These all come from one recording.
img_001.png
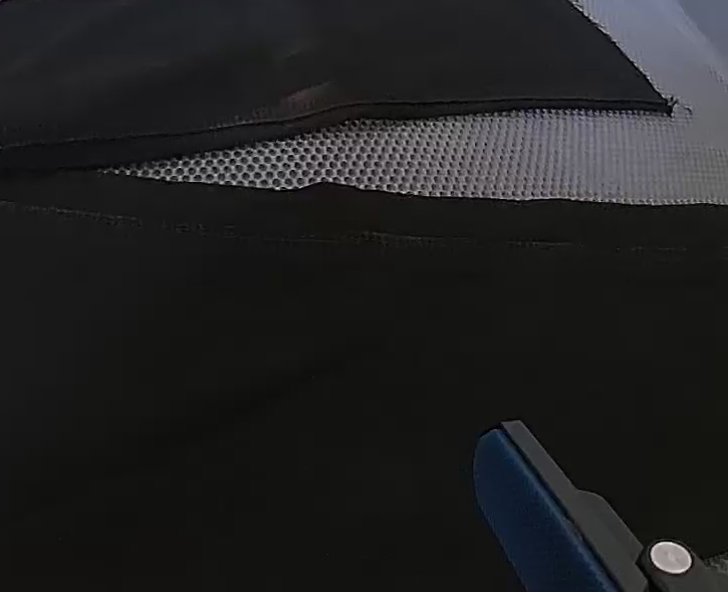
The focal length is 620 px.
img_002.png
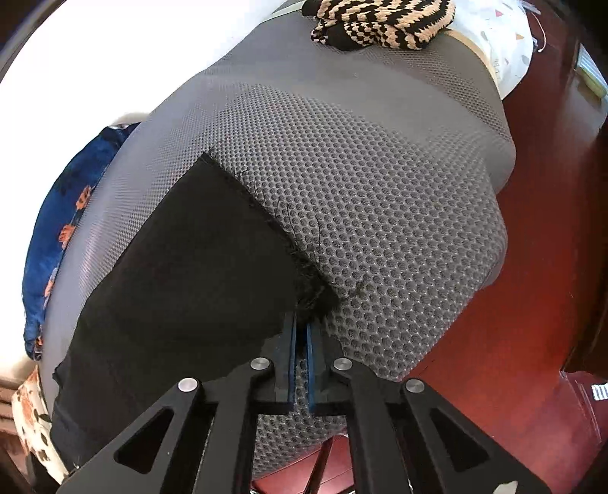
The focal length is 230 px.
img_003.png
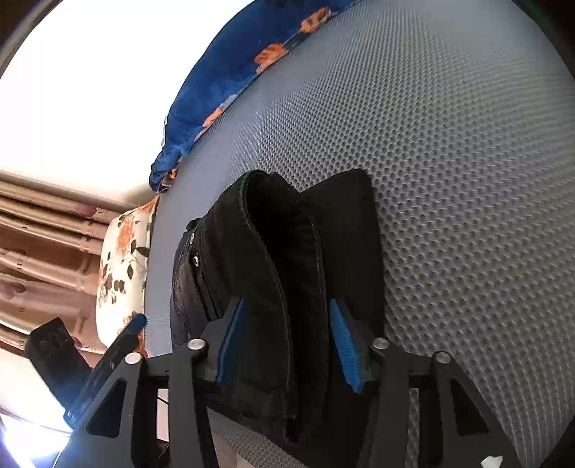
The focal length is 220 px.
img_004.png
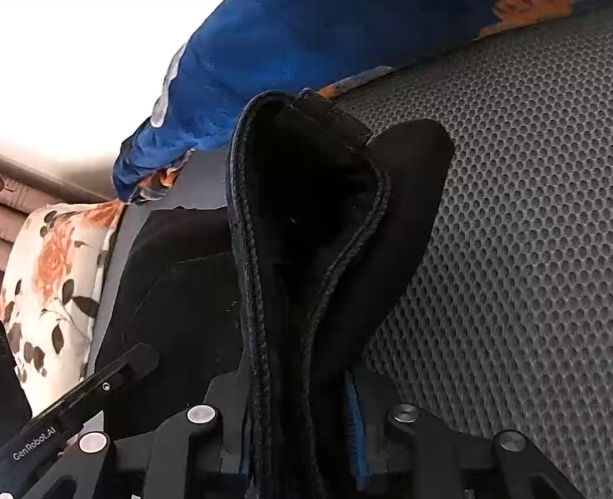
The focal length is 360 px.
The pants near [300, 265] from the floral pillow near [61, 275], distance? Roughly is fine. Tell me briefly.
approx 70 cm
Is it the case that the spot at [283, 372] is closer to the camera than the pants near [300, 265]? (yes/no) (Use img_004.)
Yes
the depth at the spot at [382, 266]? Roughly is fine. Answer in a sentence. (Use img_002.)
The spot at [382, 266] sits about 13 cm away.
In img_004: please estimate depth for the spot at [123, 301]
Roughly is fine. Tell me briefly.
20 cm from the camera.
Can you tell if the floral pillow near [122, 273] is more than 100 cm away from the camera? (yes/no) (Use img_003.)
No
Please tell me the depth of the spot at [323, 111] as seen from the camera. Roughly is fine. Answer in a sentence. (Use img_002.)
Its depth is about 19 cm.
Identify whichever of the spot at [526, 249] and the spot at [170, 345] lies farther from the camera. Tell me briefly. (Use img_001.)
The spot at [526, 249], by depth.
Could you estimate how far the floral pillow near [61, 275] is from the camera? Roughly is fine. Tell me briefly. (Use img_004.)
61 cm from the camera.
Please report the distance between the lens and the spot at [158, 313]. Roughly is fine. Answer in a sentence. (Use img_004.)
That's 19 cm.
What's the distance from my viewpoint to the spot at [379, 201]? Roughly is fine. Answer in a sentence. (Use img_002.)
It's about 15 cm away.
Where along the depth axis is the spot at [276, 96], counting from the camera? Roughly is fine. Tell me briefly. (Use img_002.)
23 cm, roughly.
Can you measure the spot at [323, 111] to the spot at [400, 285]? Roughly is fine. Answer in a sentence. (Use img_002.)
It comes to 17 cm.
